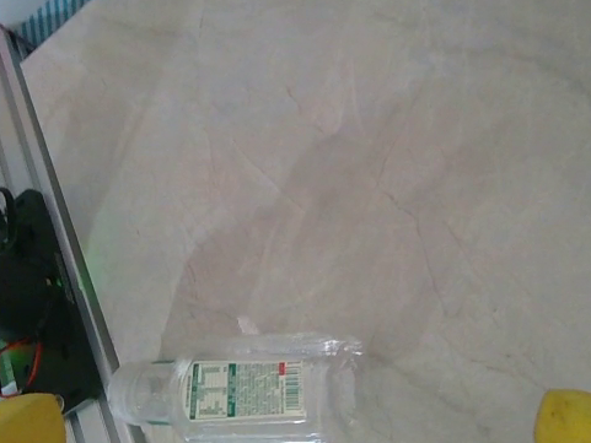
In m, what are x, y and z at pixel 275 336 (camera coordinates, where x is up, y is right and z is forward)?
(-0.070, -0.012, 0.291)

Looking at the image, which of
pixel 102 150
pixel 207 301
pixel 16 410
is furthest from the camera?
pixel 102 150

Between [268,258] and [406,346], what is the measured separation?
0.107 metres

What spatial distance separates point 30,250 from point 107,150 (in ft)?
0.346

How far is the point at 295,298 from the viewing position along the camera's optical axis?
31.1 centimetres

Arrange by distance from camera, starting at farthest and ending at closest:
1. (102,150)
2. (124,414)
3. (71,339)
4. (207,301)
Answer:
(102,150) > (71,339) > (207,301) > (124,414)

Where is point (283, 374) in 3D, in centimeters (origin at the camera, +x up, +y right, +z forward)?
(-7.5, -0.6, 23.3)

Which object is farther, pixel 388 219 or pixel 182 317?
pixel 182 317

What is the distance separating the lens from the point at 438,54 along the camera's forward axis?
1.038 feet

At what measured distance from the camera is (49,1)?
522mm

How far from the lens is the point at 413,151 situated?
1.004 feet

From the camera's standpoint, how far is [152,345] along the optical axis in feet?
1.125

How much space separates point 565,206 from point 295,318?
0.556 ft

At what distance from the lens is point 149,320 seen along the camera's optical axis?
1.147 feet

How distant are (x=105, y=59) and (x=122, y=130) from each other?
0.268ft

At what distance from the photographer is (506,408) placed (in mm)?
250

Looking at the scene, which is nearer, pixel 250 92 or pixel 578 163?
pixel 578 163

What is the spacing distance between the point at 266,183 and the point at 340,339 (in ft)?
0.394

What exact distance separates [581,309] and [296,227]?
0.171 meters

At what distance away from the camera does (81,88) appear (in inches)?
17.43

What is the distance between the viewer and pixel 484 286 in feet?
0.885

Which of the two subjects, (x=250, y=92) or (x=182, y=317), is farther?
(x=250, y=92)

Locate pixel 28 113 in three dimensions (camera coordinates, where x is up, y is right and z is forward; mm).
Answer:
(105, -258, 465)
